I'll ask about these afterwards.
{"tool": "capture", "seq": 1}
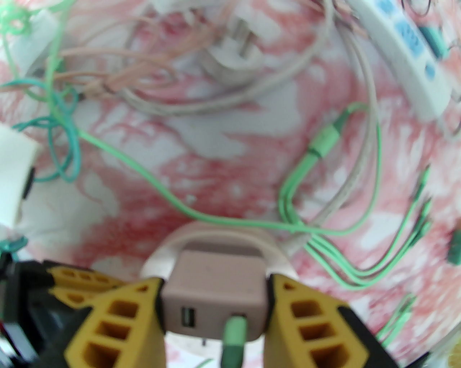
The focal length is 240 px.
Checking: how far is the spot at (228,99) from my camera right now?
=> 15 centimeters
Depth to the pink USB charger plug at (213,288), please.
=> 8 centimeters
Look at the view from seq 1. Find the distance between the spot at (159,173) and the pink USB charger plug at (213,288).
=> 9 centimeters
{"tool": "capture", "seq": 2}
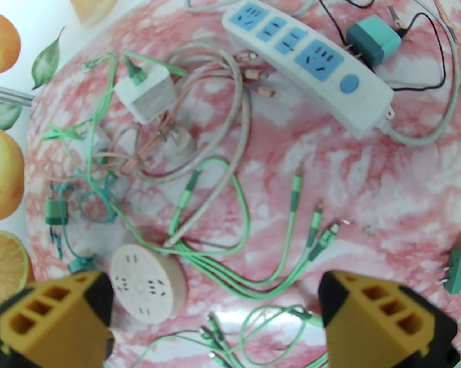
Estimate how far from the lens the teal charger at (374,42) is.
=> 15 centimeters
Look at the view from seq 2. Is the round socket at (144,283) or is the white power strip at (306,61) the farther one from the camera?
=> The round socket
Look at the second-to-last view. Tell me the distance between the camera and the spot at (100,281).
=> 13 centimeters
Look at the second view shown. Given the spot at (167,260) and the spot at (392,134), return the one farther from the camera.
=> The spot at (167,260)
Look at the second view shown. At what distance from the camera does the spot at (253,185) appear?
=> 22 centimeters
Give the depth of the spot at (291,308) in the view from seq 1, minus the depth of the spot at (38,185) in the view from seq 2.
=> -38 centimeters
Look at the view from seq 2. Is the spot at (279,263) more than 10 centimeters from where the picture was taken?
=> Yes
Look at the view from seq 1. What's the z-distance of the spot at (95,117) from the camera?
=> 15 centimeters
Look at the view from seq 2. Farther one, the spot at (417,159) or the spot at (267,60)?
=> The spot at (267,60)
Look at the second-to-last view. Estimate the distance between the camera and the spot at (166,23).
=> 15 centimeters
